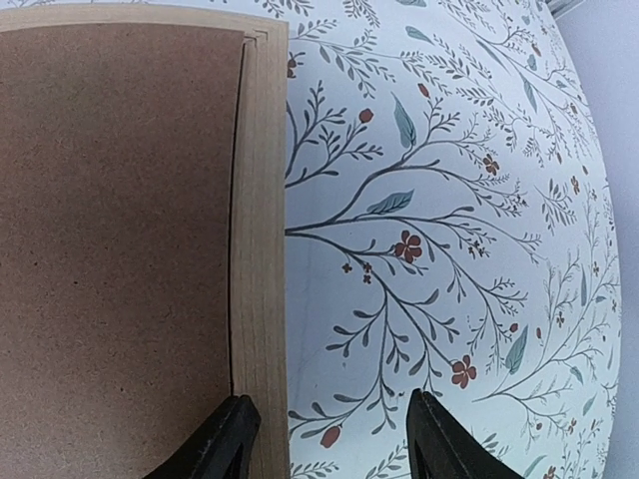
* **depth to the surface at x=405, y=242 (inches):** 6.2
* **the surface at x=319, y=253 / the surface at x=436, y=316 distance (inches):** 2.7
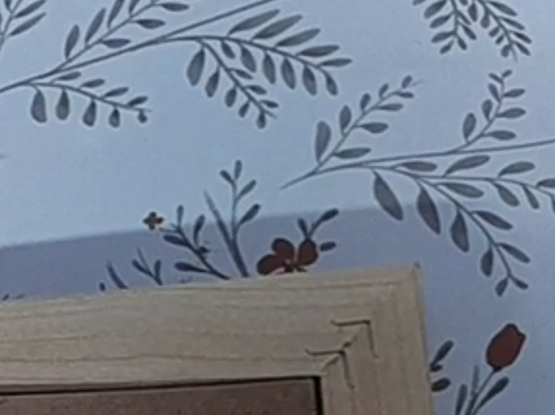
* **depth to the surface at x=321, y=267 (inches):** 5.3
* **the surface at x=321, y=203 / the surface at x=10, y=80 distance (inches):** 3.6
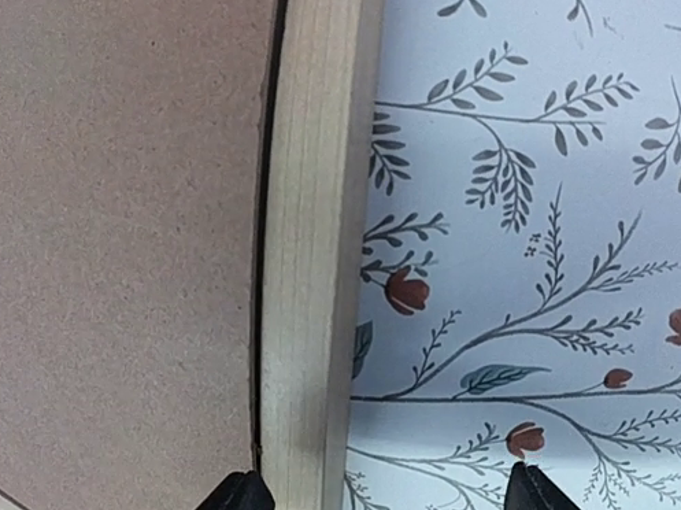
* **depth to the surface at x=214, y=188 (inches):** 4.5
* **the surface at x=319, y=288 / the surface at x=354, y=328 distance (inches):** 0.7
